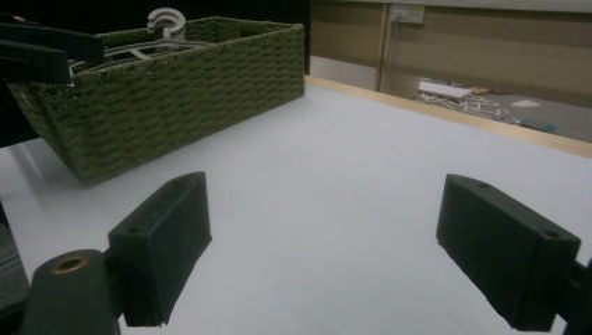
- Can you tell if the point at (186, 166) is more than 10 in away from the camera? Return a boolean.
= True
- How far from the camera would you say the point at (164, 306) is (inches)?
= 2.7
- The point at (450, 289) — depth (inches)?
= 8.7
- What depth would a depth sensor at the camera report for the point at (292, 270) (inches)?
= 9.5
- Depth order question: does the point at (404, 76) come after the point at (253, 265) going away from the camera? Return a boolean.
= True
- Let me know the depth of the point at (235, 184). Answer in inches.
= 13.3
